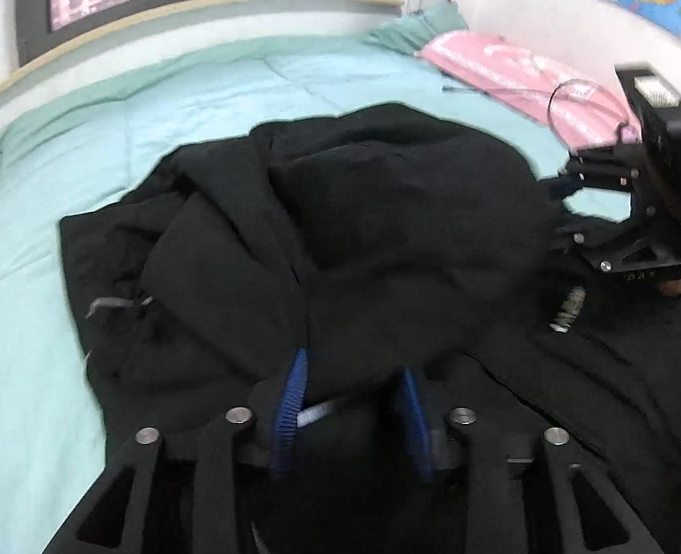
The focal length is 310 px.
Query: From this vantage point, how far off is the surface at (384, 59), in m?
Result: 0.775 m or so.
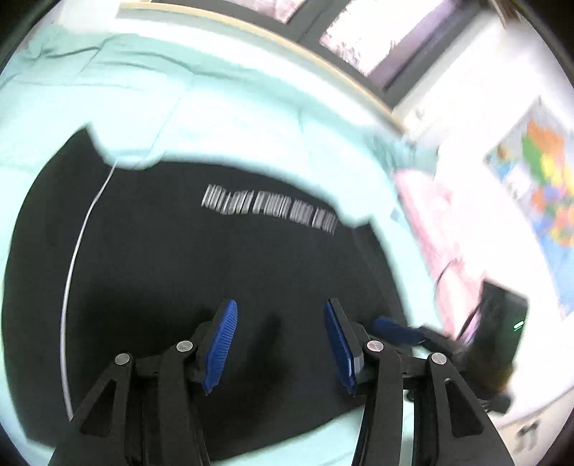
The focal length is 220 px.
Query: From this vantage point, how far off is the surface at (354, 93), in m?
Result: 0.753 m or so.
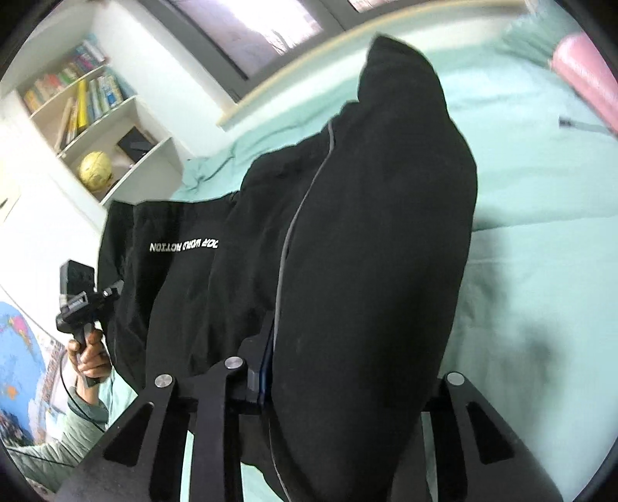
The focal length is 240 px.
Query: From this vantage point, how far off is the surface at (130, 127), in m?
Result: 0.913 m or so.
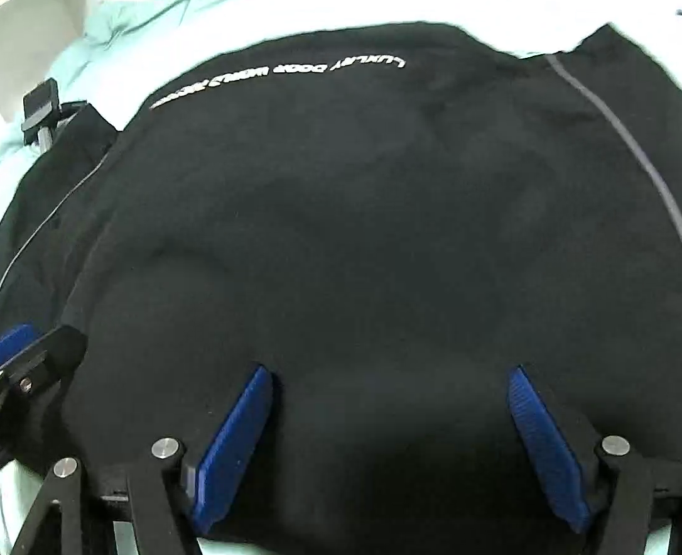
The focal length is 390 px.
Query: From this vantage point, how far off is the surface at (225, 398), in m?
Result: 0.090 m or so.
